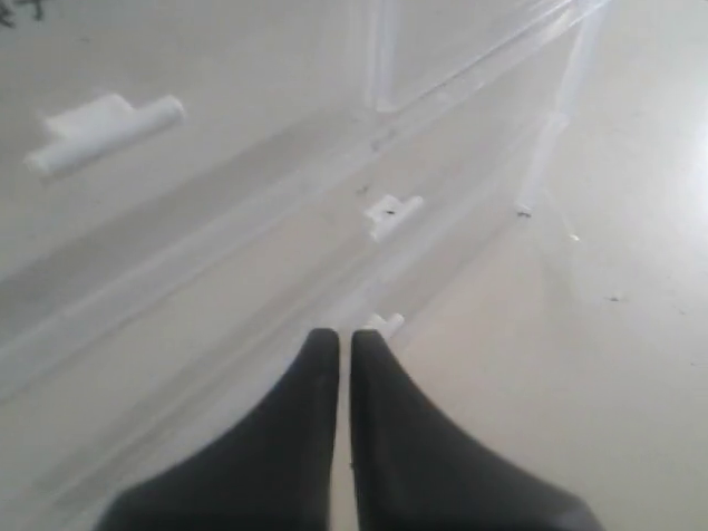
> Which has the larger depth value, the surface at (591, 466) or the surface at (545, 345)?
The surface at (545, 345).
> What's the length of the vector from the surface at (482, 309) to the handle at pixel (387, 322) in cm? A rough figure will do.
5 cm.
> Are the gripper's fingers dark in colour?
Yes, they are dark.
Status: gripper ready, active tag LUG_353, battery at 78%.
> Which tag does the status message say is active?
The active tag is LUG_353.
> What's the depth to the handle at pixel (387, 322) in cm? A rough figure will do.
29 cm.
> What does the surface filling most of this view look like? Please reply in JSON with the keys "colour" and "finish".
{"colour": "whitish grey", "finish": "smooth and slightly shiny"}
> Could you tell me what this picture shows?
A blurry close-up of pale, smooth surfaces with long ridges and a few small white raised pieces, with two dark gripper fingers at the bottom.
